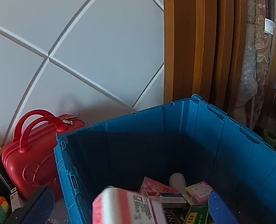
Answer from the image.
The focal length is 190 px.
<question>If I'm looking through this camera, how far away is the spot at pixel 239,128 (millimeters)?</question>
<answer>406 mm</answer>
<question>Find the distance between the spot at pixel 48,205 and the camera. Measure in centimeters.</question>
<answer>9.3 cm</answer>
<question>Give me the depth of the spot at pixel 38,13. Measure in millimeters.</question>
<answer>471 mm</answer>
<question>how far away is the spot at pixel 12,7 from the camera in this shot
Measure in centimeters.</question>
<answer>41.6 cm</answer>
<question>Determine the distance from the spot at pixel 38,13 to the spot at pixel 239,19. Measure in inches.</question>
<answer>33.7 in</answer>
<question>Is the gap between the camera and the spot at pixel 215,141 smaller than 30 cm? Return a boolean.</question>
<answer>false</answer>
